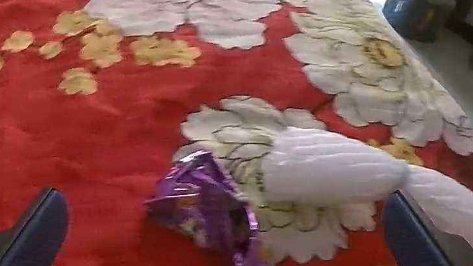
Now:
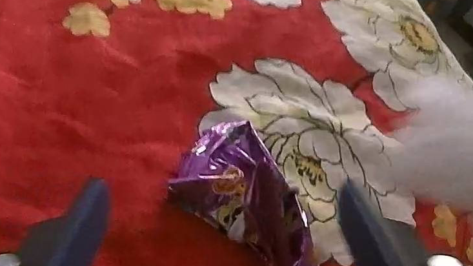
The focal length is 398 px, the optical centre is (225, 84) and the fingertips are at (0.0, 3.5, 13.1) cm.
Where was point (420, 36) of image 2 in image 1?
[385, 54]
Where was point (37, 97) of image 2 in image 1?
[42, 146]
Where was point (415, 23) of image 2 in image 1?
[380, 42]
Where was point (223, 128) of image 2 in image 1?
[189, 157]
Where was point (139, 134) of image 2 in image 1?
[122, 168]
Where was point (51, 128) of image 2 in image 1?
[55, 169]
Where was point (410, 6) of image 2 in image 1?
[375, 27]
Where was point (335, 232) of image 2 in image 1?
[291, 236]
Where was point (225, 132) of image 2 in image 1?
[190, 161]
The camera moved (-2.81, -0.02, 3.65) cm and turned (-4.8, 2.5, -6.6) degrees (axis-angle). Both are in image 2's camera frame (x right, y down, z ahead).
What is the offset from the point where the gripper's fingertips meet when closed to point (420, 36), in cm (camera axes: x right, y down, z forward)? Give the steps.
Same point in image 1: (385, 54)
Lens distortion: too large to triangulate
Depth ≈ 28.4 cm
Right of the camera ≈ 15.3 cm
Down from the camera ≈ -3.8 cm
Offset = (right, down, depth) − fingertips = (15.3, -3.8, 28.4) − (0.0, 3.5, 13.1) = (15.3, -7.3, 15.3) cm
Between the fingers? no
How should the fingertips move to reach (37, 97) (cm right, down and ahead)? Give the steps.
Same point in image 1: (42, 146)
Lens distortion: too large to triangulate
Depth ≈ 13.8 cm
Right of the camera ≈ -7.1 cm
Down from the camera ≈ 0.5 cm
Offset = (right, down, depth) − fingertips = (-7.1, 0.5, 13.8) − (0.0, 3.5, 13.1) = (-7.1, -3.0, 0.7) cm
Between the fingers? no
